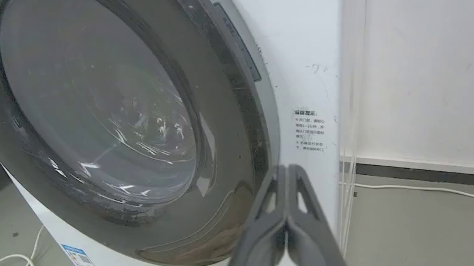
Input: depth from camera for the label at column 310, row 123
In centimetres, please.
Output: 29.7 centimetres
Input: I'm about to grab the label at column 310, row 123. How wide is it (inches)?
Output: 1.2 inches
